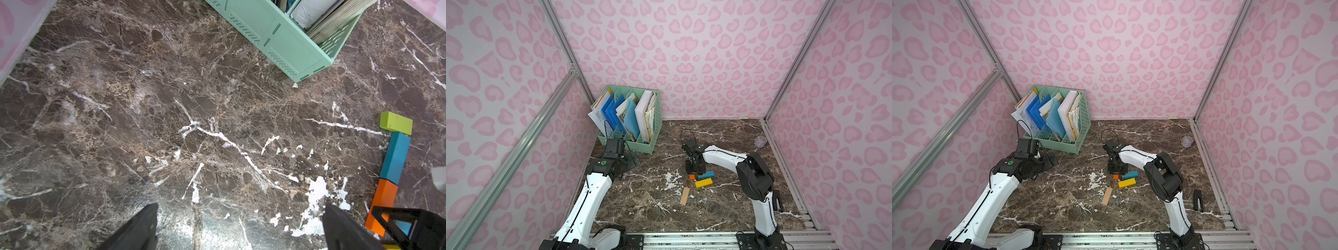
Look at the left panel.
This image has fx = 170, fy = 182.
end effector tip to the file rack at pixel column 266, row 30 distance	23 cm
